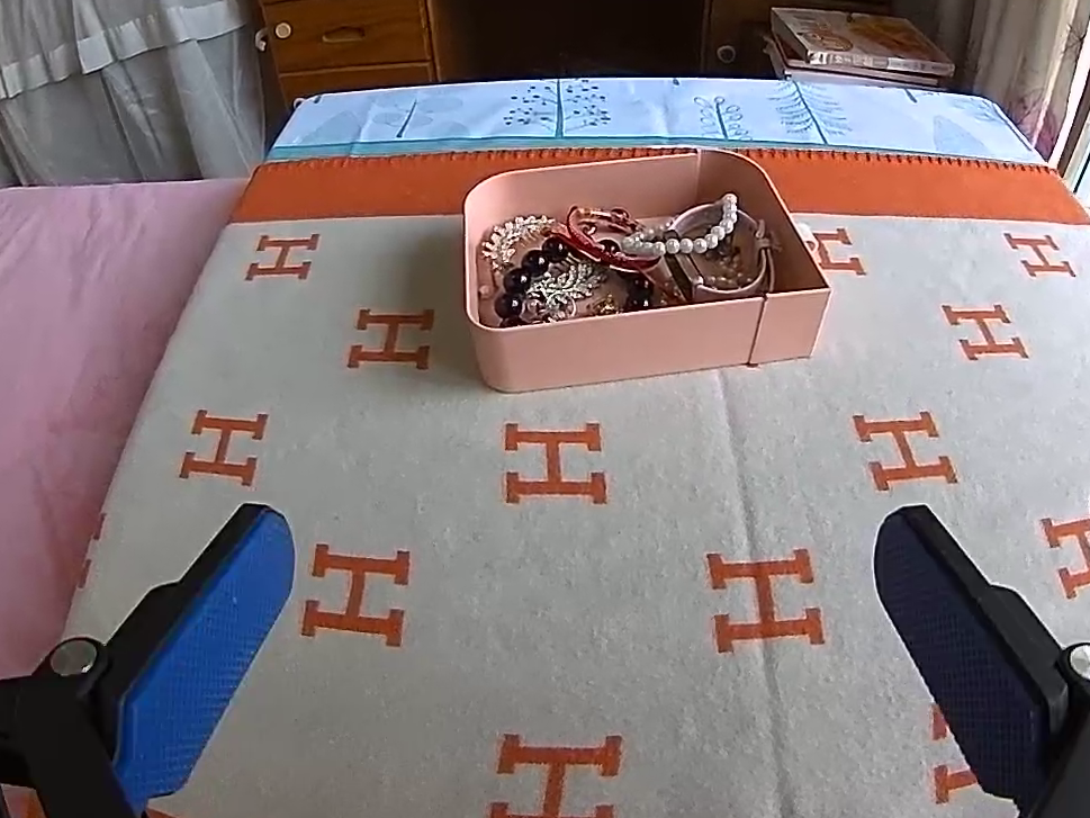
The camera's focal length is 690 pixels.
**Question:** How wide does the pink box at <771, 327> measure in centimetres? Leave out the unit.
**Answer:** 18.8

**Question:** What's the camera's distance to the pink box at <771, 327> in centimetres? Leave out the unit.
**Answer:** 33.1

**Question:** Could you estimate how far the pink sheet at <15, 322> is from the camera in centimetres? Leave out the unit.
**Answer:** 56.5

